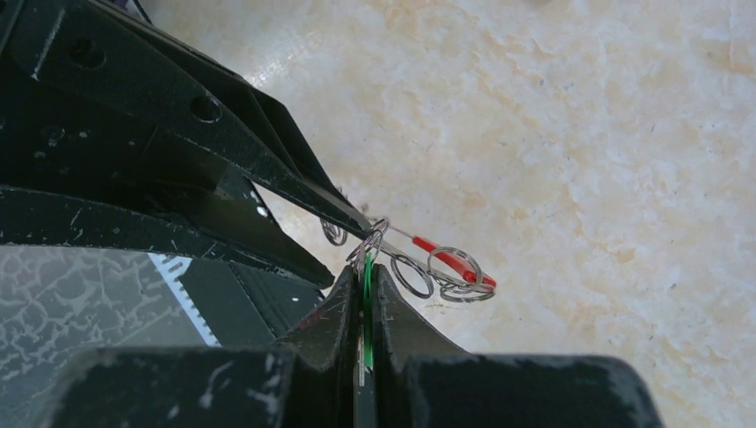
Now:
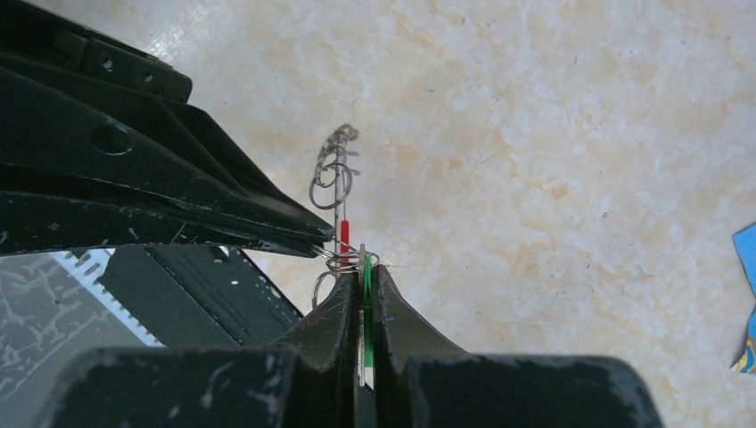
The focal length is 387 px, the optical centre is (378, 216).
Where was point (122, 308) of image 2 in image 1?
[194, 306]
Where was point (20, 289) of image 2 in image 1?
[116, 276]
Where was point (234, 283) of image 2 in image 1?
[295, 299]
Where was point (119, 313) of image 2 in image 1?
[190, 311]
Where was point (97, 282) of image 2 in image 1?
[177, 279]
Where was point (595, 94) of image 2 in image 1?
[670, 163]
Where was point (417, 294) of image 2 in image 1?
[467, 338]
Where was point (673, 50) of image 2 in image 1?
out of view
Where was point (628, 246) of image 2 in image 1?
[698, 323]
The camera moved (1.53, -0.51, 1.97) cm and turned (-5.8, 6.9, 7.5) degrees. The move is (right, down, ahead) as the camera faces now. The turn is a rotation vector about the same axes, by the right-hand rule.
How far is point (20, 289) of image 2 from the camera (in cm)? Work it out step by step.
Match in image 1: (116, 276)
Lens distortion: small
Without the rotation = (116, 276) rotated by (5.8, -6.9, -7.5) degrees = (56, 280)
Shift in x = 56 − 20 = 36 px
Pixels from centre = 56 − 378 = -322 px
Depth = (focal length × move right − pixels from centre × move ahead) / shift = (387 × 1.53 − (-322) × 1.97) / 36 = (592.11 − (-634.34)) / 36 = 1226.45 / 36 = 34.1 cm
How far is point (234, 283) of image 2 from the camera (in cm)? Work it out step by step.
Match in image 1: (295, 299)
Lens distortion: small
Without the rotation = (295, 299) rotated by (5.8, -6.9, -7.5) degrees = (256, 274)
Shift in x = 256 − 234 = 22 px
Pixels from centre = 256 − 378 = -122 px
Depth = (focal length × move right − pixels from centre × move ahead) / shift = (387 × 1.53 − (-122) × 1.97) / 22 = (592.11 − (-240.34)) / 22 = 832.45 / 22 = 37.8 cm
